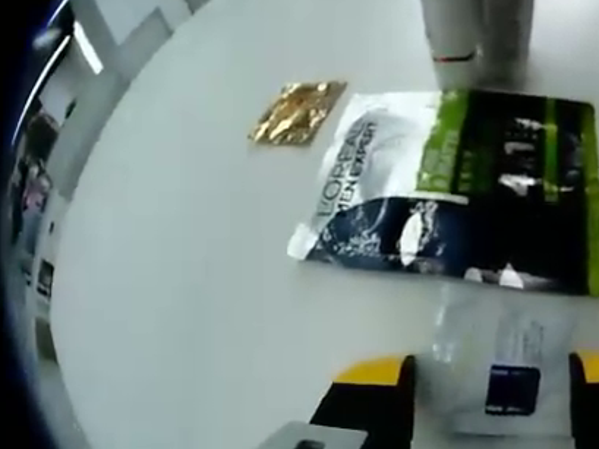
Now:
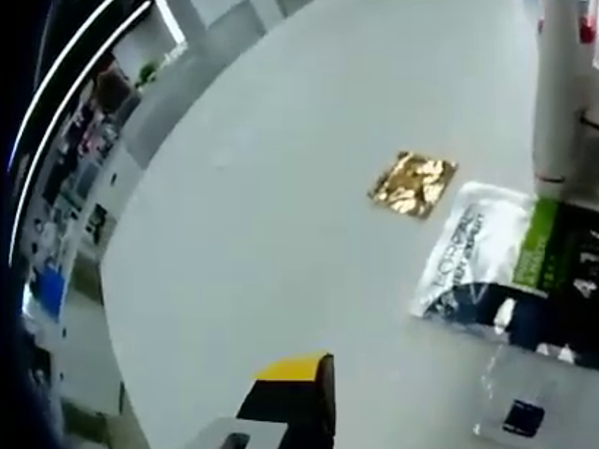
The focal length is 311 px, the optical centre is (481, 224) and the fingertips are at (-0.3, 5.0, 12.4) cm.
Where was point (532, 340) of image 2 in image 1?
[456, 264]
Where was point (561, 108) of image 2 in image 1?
out of view
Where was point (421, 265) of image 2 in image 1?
[303, 196]
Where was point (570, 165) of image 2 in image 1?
[475, 35]
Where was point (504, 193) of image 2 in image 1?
[400, 95]
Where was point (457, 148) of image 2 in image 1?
[347, 69]
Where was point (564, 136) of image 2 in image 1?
[462, 1]
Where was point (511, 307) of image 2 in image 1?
[420, 224]
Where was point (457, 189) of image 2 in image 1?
[345, 105]
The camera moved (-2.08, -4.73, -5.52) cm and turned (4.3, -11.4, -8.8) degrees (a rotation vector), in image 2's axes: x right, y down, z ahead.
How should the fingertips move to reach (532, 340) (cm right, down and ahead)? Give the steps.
Same point in image 1: (456, 264)
Lens distortion: too large to triangulate
Depth ≈ 19.2 cm
Right of the camera ≈ 3.3 cm
Down from the camera ≈ 7.6 cm
Offset = (right, down, depth) − fingertips = (3.3, 7.6, 19.2) − (-0.3, 5.0, 12.4) = (3.6, 2.6, 6.8) cm
Would the fingertips close on that exact spot? no
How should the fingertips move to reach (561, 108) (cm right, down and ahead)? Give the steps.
Same point in image 1: out of view, so can't triangulate
Depth ≈ 16.0 cm
Right of the camera ≈ 4.4 cm
Down from the camera ≈ -6.4 cm
Offset = (right, down, depth) − fingertips = (4.4, -6.4, 16.0) − (-0.3, 5.0, 12.4) = (4.7, -11.4, 3.6) cm
Would the fingertips close on that exact spot? no
